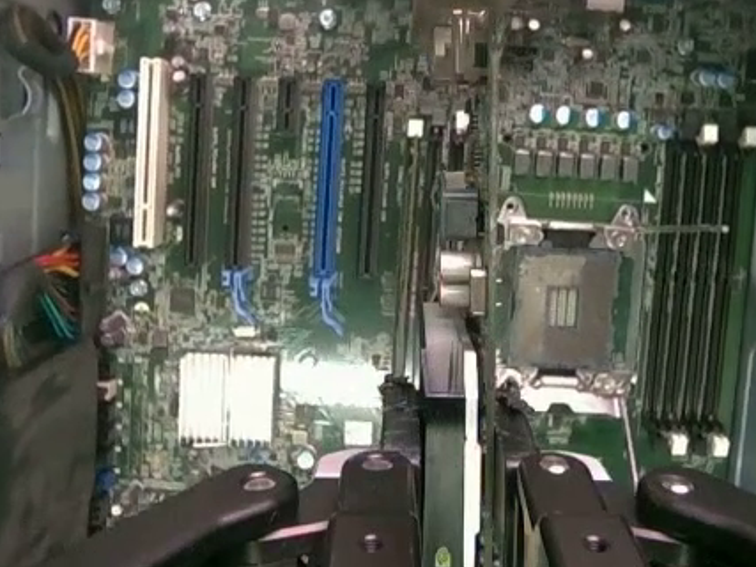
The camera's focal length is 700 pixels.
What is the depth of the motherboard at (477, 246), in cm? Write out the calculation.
Real size: about 29.9 cm
Opposite edges: (112, 248), (739, 246)
Size in the image = sqrt((739 - 112)^2 + (248 - 246)^2) = 627 px
Depth = focal length * real size / size in the image = 700 * 29.9 / 627 = 33.4 cm
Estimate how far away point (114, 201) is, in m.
0.327
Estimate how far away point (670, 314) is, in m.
0.340
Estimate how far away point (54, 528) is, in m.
0.276
